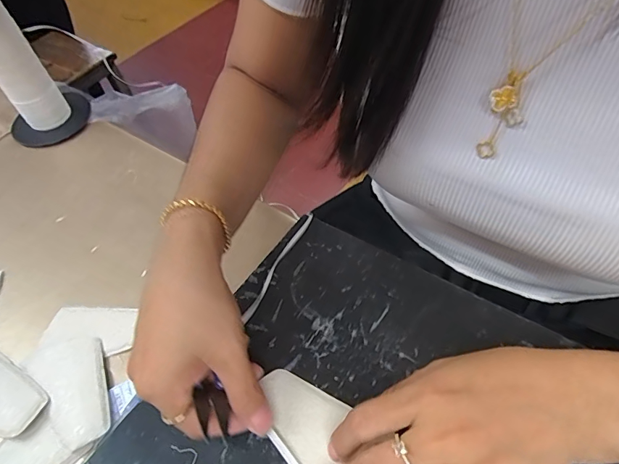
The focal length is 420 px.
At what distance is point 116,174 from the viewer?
46.4 cm

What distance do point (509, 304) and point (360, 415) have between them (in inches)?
6.92

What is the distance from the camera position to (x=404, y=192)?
289mm

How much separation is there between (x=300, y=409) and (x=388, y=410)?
7.3cm

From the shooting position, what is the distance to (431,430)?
0.210m

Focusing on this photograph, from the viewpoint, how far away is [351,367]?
29.2 cm

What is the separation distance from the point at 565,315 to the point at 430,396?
0.586ft

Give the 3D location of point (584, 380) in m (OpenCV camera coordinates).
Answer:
(0.140, 0.076, 0.218)

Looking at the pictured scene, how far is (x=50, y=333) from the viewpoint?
340 millimetres

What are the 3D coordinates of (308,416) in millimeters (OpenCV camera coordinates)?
(-1, 119, 269)

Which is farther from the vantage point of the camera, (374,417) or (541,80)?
(374,417)

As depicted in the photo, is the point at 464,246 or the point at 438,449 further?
the point at 464,246

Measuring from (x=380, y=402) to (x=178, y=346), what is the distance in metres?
0.112

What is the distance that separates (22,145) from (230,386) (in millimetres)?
444

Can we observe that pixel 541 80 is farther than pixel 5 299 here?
No

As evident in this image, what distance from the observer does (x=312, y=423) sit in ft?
0.872

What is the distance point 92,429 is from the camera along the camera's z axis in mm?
281

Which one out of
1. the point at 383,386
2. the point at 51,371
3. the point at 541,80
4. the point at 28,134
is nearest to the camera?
the point at 541,80

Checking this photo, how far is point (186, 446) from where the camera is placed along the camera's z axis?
0.855 ft

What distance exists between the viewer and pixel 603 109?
187mm

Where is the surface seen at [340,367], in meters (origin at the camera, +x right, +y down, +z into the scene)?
(0.021, 0.095, 0.292)

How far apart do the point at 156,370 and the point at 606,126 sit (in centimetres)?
24.4

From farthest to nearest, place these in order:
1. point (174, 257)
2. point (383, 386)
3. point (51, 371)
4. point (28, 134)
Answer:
1. point (28, 134)
2. point (51, 371)
3. point (383, 386)
4. point (174, 257)
